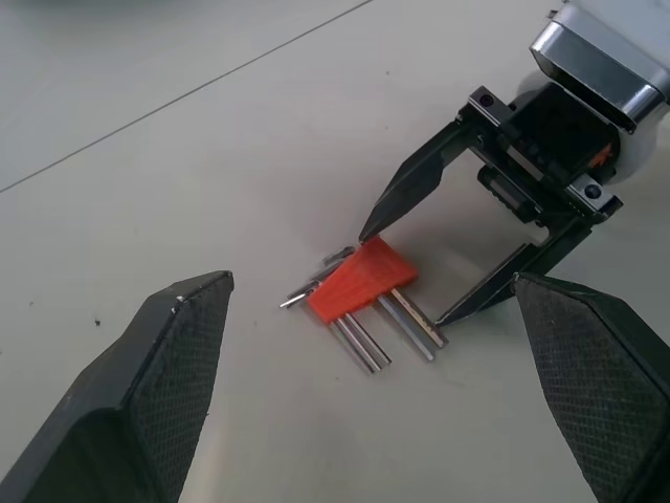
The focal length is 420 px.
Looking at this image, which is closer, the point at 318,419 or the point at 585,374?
the point at 585,374

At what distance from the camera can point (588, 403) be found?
73 millimetres

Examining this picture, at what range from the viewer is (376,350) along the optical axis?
17.6 centimetres

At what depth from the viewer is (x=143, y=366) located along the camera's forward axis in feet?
0.200

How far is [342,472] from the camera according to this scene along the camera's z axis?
0.146 meters

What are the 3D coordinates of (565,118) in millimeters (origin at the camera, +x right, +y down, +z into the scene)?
(85, -51, 152)

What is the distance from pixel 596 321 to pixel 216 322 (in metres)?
0.073

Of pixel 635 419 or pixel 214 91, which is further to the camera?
pixel 214 91

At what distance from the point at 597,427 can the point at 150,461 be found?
73mm

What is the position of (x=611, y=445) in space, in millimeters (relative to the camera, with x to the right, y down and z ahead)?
(45, 31, 67)

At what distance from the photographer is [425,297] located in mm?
191

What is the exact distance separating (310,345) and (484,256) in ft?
0.310

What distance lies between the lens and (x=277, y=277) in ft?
0.649

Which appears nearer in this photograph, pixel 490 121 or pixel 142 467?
pixel 142 467

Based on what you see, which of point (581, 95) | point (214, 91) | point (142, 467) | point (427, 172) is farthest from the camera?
point (214, 91)

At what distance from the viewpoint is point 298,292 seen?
0.193m

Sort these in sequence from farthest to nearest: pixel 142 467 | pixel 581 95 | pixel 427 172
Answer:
pixel 427 172
pixel 581 95
pixel 142 467

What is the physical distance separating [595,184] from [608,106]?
0.033m

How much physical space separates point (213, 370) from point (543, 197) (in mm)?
149

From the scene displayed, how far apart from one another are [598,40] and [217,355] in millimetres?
140

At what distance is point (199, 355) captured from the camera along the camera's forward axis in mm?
79

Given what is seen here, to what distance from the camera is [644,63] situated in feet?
0.392

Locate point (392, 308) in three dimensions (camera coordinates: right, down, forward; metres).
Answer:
(0.025, 0.024, 0.187)
